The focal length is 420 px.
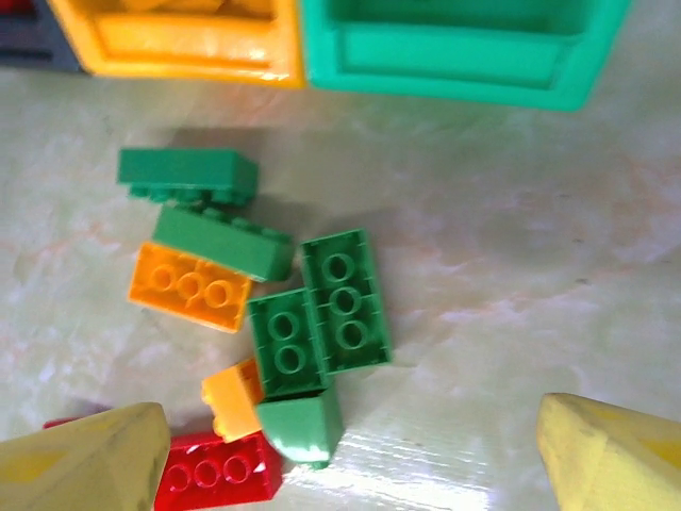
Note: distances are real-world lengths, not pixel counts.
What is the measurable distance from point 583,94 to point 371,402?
0.554ft

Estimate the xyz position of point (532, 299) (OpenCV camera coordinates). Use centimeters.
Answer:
(9.1, 2.1, 19.9)

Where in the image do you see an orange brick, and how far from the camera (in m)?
(189, 285), 0.212 m

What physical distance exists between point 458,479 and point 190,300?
15.9cm

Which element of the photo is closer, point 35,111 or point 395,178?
point 395,178

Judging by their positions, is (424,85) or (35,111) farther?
(35,111)

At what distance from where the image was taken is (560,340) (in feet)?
0.64

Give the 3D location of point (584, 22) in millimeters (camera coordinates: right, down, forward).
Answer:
(91, -88, 155)

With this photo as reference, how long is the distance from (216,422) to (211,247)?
82 mm

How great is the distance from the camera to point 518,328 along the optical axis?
0.653 feet

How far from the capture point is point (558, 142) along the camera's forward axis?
200 millimetres

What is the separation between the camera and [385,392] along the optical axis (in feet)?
0.69

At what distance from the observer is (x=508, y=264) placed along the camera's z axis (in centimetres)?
20.1

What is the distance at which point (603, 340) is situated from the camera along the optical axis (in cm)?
19.2

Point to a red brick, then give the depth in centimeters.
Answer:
[218, 468], 20.1 centimeters

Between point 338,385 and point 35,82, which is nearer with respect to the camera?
point 338,385

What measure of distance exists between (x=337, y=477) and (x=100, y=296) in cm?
17.0

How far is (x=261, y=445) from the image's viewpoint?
19.6 cm

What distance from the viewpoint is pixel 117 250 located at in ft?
0.80
